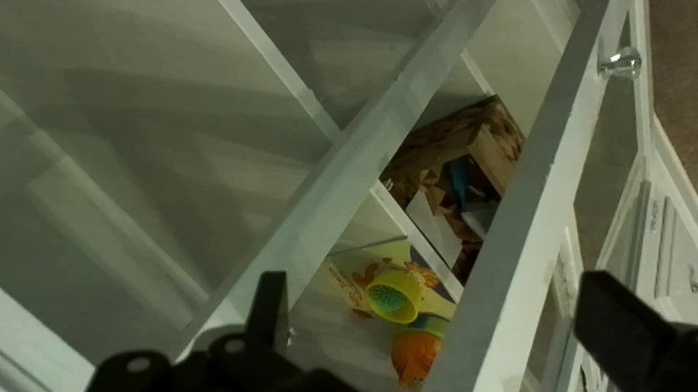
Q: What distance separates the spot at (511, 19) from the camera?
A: Roughly 88.6 centimetres
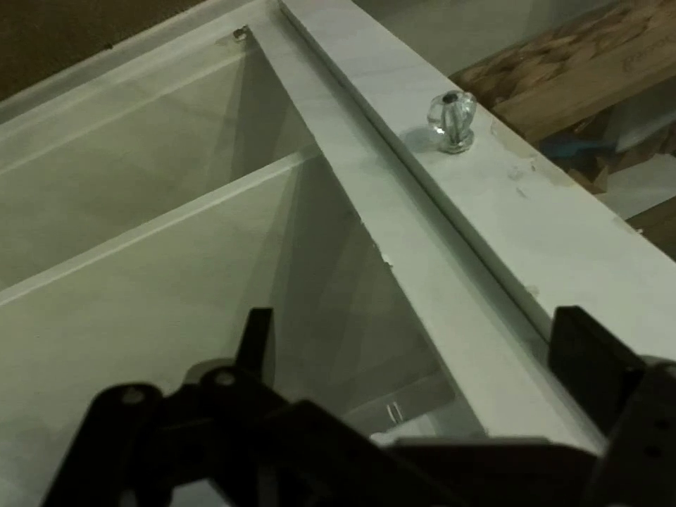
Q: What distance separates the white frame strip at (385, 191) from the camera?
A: Roughly 32.0 centimetres
